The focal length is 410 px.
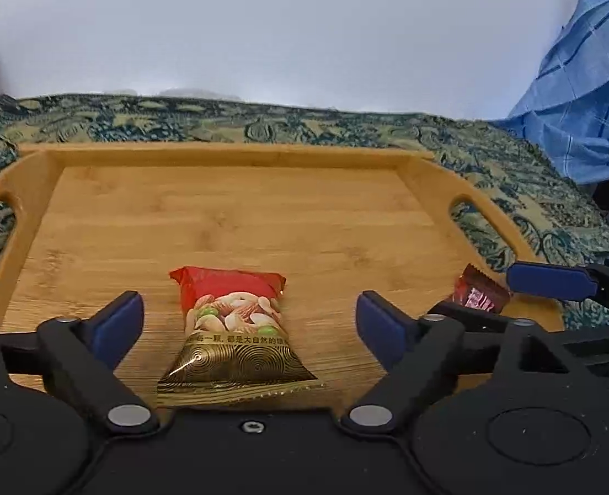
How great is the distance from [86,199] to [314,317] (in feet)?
0.63

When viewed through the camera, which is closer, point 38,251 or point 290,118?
point 38,251

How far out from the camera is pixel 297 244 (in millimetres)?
288

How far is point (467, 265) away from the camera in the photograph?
274 mm

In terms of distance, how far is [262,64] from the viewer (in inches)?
22.96

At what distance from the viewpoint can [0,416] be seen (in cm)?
5.0

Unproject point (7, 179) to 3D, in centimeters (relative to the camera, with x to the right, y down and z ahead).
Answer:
(-21.0, -4.4, 23.7)

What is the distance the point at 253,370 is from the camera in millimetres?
166

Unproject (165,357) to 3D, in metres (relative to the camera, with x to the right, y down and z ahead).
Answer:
(-0.069, 0.057, 0.197)

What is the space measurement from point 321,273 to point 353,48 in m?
0.47

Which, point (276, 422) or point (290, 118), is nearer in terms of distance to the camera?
point (276, 422)

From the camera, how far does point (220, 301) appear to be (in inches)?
7.30

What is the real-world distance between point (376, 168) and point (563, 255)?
0.21 meters

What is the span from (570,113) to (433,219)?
1.842 feet

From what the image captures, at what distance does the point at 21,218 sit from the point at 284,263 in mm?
186

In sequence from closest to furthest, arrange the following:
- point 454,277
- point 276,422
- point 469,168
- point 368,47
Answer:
point 276,422
point 454,277
point 469,168
point 368,47

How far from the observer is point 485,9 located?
591 mm

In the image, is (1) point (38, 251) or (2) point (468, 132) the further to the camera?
(2) point (468, 132)

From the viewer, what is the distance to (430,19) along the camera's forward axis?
1.929 ft

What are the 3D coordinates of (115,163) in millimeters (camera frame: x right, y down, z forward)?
(-160, -70, 321)

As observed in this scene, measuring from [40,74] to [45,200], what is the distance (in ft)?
1.26

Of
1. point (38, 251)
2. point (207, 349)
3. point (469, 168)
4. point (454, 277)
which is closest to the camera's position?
point (207, 349)

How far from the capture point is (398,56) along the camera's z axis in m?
0.62
